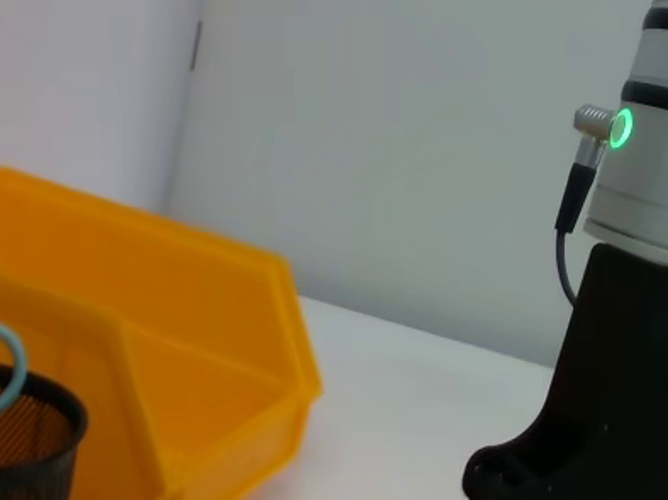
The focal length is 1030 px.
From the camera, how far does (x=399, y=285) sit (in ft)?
2.886

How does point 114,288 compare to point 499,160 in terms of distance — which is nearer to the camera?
point 114,288

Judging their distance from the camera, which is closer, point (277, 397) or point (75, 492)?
point (75, 492)

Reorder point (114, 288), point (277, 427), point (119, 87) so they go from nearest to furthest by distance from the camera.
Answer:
point (277, 427)
point (114, 288)
point (119, 87)

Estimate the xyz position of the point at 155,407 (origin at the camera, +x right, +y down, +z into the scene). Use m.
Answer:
(-0.093, 0.082, 0.549)

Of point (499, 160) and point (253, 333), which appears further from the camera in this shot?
point (499, 160)

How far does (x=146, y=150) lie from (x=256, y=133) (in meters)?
0.096

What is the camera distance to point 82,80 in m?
0.721

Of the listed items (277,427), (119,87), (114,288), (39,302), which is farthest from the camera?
(119,87)

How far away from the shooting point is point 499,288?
85.5 cm

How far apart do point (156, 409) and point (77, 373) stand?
0.138 metres

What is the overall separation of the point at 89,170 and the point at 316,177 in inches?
7.91

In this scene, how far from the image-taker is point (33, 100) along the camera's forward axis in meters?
0.665

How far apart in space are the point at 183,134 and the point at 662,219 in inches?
26.32

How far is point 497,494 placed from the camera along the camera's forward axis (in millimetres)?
301

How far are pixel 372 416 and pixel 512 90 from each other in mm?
310

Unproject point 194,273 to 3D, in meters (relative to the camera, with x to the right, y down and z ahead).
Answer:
(-0.072, 0.012, 0.537)

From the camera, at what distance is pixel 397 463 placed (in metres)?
0.601

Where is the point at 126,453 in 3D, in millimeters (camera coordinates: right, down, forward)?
(-80, 78, 409)

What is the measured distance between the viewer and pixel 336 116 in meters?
0.870

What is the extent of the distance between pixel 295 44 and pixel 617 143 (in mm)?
594

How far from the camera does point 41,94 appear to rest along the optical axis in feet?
2.205

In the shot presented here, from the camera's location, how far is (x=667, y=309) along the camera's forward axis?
29.5cm
